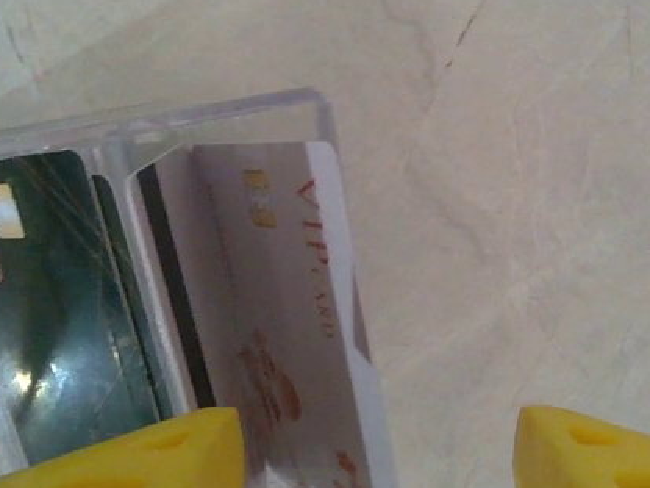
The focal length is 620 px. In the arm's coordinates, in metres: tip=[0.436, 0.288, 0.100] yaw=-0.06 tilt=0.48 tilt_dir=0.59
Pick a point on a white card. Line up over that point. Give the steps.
White card: at (283, 316)
Going straight down, the gripper lands at: (330, 378)
Offset right in the image ~ -0.004 m
Offset up in the image ~ 0.008 m
Image right, in the arm's axes = (cos(yaw), sin(yaw)) = (cos(-0.06), sin(-0.06)) = (0.998, -0.060)
Image up, in the arm's axes = (-sin(yaw), cos(yaw)) = (0.060, 0.998)
Move = offset right * image right + offset up * image up = -0.004 * (0.998, -0.060) + 0.008 * (0.060, 0.998) = (-0.004, 0.008) m
New position = tip + move = (0.436, 0.288) + (-0.004, 0.008) = (0.432, 0.296) m
Distance to move = sqrt((-0.004)**2 + 0.008**2) = 0.009 m
Lined up already (within 0.02 m)? 0.009 < 0.02, so yes
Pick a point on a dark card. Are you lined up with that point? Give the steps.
Dark card: at (49, 301)
Going straight down, the gripper lands at: (330, 378)
Offset right in the image ~ -0.047 m
Offset up in the image ~ 0.015 m
Image right, in the arm's axes = (cos(yaw), sin(yaw)) = (cos(-0.06), sin(-0.06)) = (0.998, -0.060)
Image up, in the arm's axes = (-sin(yaw), cos(yaw)) = (0.060, 0.998)
Move = offset right * image right + offset up * image up = -0.047 * (0.998, -0.060) + 0.015 * (0.060, 0.998) = (-0.046, 0.018) m
New position = tip + move = (0.436, 0.288) + (-0.046, 0.018) = (0.390, 0.306) m
Distance to move = sqrt((-0.046)**2 + 0.018**2) = 0.049 m
Lined up (within 0.02 m)? 0.049 >= 0.02, so no
